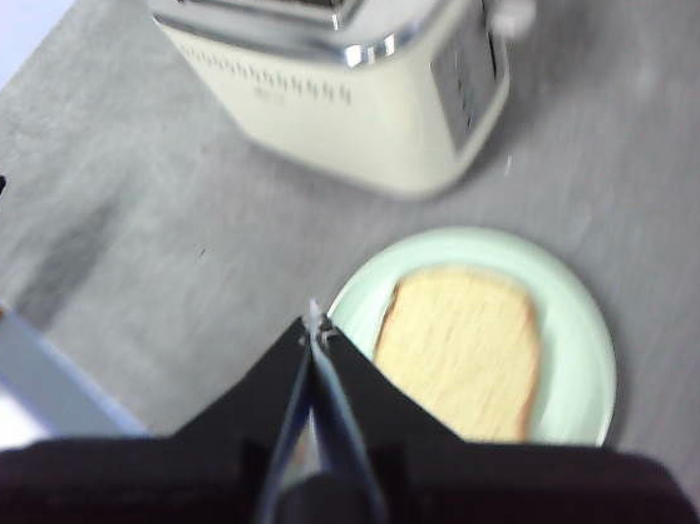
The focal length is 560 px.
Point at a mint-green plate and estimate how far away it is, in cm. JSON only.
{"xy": [572, 410], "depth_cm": 36.7}
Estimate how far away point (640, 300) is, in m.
0.389
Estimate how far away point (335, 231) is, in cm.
50.5
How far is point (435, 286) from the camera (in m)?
0.425
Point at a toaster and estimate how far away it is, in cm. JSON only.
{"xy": [358, 65], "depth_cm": 34.6}
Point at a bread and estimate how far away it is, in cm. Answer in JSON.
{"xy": [458, 345], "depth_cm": 39.6}
